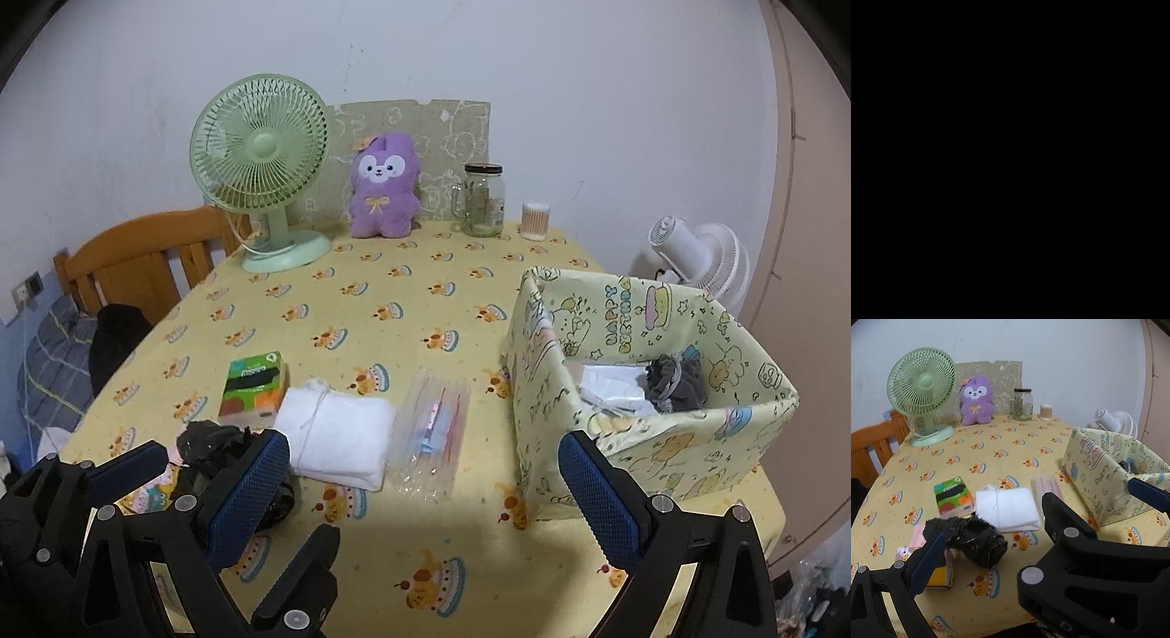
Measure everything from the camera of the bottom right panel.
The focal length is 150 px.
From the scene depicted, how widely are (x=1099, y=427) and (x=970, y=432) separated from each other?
0.690 meters

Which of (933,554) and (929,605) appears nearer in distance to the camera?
(933,554)

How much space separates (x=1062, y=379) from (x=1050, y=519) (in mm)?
816

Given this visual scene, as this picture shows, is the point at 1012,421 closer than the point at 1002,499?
No

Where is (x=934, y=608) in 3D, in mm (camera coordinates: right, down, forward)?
(-84, 142, 104)

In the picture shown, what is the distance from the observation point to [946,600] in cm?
11.5

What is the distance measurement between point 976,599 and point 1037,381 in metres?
0.808

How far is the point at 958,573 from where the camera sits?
0.145 metres

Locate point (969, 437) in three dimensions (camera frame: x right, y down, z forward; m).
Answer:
(-0.132, -0.136, 0.469)

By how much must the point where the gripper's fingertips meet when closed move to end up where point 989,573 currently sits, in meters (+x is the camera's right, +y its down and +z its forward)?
(-0.018, 0.064, 0.020)

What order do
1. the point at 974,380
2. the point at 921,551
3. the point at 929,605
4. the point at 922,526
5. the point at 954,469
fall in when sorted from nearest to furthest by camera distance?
the point at 921,551, the point at 929,605, the point at 922,526, the point at 954,469, the point at 974,380

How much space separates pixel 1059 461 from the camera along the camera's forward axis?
1.131 feet

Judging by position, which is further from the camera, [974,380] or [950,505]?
[974,380]

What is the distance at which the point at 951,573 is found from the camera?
137mm

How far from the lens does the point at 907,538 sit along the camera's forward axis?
0.177 m

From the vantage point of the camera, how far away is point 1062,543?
0.195 feet

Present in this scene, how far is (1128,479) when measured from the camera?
136 mm

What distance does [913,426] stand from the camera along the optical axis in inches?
23.14

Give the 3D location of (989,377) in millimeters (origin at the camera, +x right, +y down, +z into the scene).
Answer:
(-89, -460, 566)

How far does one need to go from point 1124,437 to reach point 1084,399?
1.992 feet

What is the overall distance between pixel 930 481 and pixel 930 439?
0.768 feet

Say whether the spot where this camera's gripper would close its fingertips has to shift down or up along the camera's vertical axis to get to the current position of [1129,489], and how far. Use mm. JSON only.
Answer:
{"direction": "up", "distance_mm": 37}

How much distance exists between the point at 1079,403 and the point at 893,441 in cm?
101.8

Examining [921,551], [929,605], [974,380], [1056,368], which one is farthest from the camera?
[1056,368]

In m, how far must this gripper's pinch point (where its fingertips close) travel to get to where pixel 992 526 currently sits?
0.047

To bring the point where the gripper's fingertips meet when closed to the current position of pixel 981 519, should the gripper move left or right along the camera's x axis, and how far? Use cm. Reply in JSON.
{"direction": "left", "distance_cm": 2.7}

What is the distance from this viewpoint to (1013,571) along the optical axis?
150 millimetres
